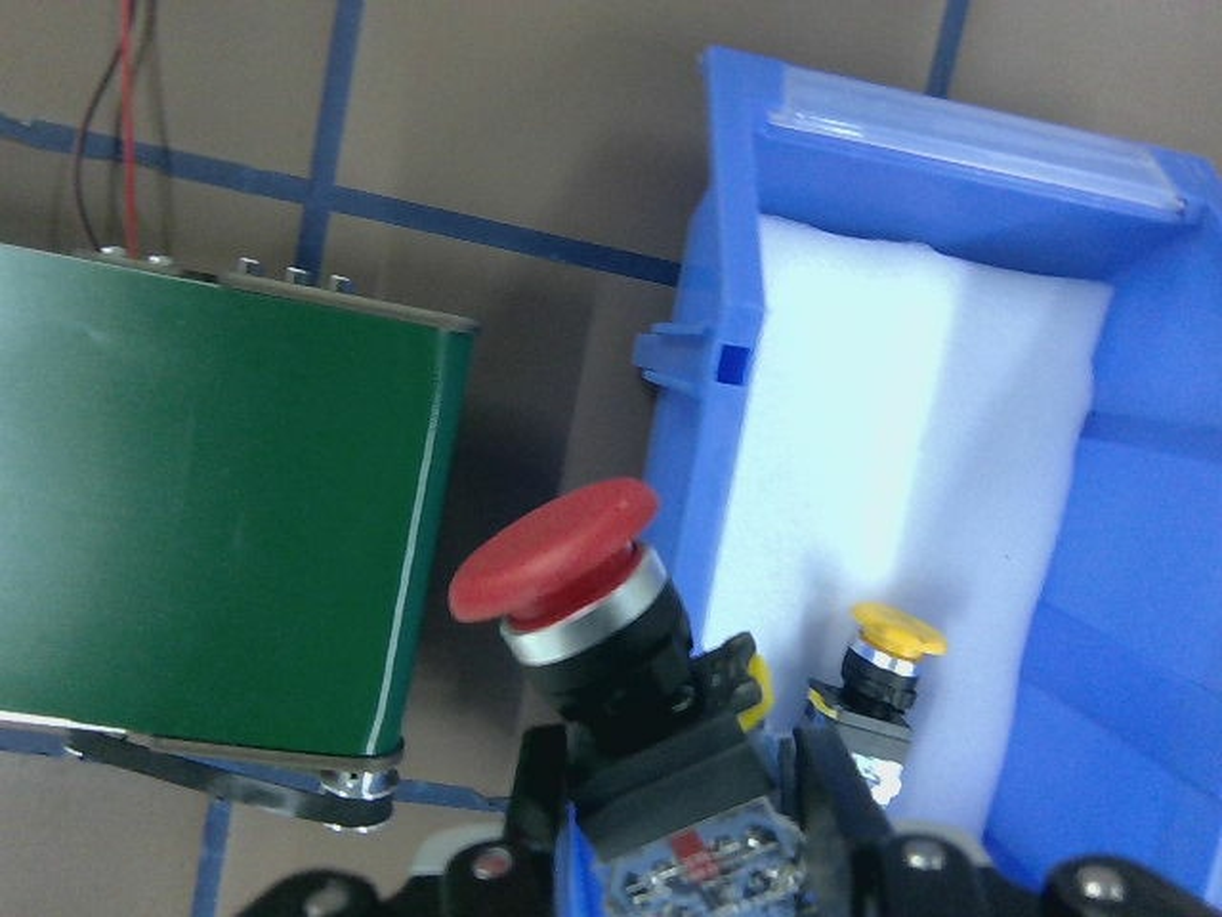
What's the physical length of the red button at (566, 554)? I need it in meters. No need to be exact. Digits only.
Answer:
0.04
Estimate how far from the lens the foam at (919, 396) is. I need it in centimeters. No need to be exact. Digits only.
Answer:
36
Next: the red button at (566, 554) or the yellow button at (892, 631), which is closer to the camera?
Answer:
red button
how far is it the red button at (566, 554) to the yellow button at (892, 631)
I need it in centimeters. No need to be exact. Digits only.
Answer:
22
